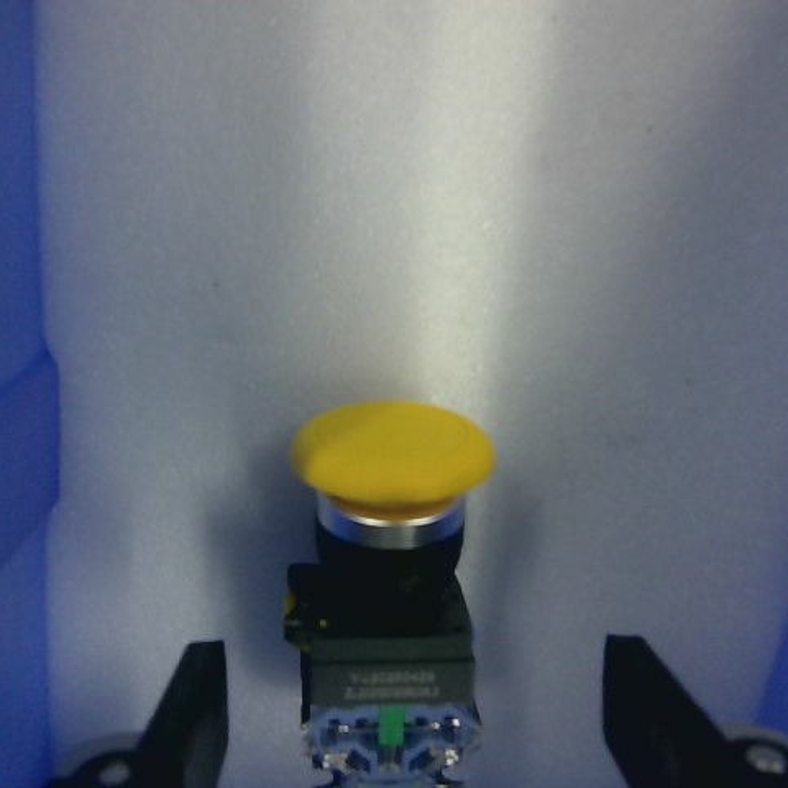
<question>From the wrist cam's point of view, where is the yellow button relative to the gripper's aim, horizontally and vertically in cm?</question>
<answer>left 0.1 / up 4.4</answer>
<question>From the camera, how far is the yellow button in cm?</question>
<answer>15.9</answer>
